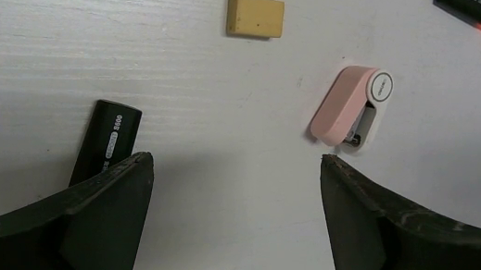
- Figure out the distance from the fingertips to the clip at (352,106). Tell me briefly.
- 13 cm from the fingertips.
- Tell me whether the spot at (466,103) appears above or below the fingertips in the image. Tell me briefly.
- The spot at (466,103) appears above the fingertips in the image.
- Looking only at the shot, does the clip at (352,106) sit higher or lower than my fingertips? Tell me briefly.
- In the shot, the clip at (352,106) appears higher than the fingertips.
